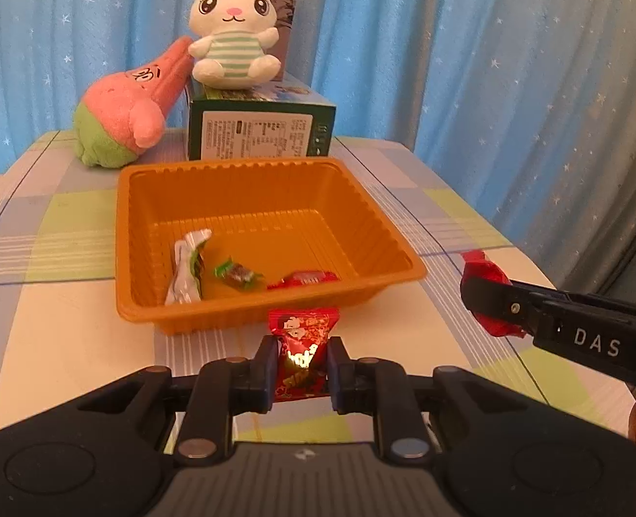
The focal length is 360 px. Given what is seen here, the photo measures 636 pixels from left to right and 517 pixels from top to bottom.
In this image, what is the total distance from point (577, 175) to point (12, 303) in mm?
1309

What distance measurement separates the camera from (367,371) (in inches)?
4.01

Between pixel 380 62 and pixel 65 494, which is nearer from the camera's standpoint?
pixel 65 494

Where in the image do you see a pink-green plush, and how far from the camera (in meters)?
(129, 113), 0.429 meters

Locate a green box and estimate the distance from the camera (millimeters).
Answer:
(260, 128), 462 millimeters

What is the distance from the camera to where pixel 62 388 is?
0.222 meters

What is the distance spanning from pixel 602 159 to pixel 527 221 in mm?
340

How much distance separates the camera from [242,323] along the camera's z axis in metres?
0.314

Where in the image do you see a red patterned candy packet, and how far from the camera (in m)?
(302, 337), 0.150 m

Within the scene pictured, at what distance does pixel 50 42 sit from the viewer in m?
0.590

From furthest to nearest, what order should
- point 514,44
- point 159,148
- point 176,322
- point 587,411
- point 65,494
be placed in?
point 514,44 → point 159,148 → point 587,411 → point 176,322 → point 65,494

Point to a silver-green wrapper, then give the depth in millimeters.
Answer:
(187, 269), 319 millimeters

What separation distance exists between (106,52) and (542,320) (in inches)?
35.41

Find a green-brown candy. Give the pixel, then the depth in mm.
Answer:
(238, 277), 344 mm

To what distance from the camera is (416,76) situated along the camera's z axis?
698mm

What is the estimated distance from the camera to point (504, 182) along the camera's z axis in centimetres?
95.4

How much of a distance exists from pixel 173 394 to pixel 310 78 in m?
0.734

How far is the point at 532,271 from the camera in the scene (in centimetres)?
49.4

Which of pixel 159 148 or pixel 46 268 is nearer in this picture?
pixel 46 268

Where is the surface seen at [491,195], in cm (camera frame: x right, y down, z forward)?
(50.8, -18.2, 97.1)

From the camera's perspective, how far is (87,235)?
355 mm

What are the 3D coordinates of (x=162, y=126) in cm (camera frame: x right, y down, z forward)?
(-21.1, -18.0, 44.3)

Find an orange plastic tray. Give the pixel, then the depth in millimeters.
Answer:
[377,220], 385 millimeters
